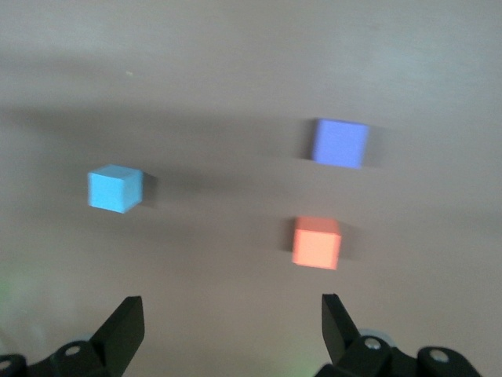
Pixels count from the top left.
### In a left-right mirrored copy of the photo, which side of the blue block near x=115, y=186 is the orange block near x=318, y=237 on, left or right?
Left

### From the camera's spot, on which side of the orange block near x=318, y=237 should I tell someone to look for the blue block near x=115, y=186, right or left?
Left

